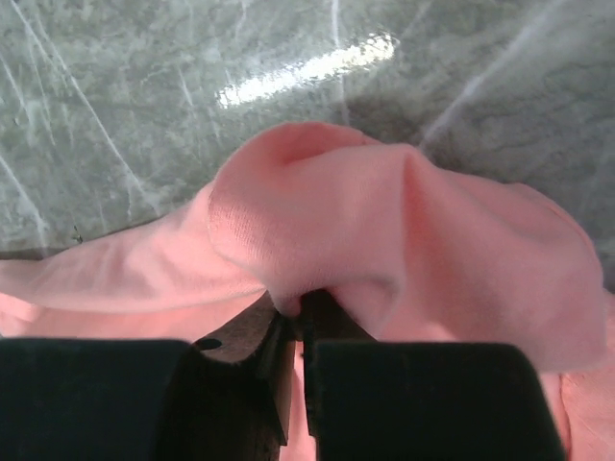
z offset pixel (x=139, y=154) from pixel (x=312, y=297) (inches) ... 3.6
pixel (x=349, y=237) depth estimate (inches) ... 5.1
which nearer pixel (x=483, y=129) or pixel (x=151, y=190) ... pixel (x=483, y=129)
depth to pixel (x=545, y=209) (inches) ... 5.2
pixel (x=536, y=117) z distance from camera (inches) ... 4.9
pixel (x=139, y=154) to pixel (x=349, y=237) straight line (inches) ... 5.2
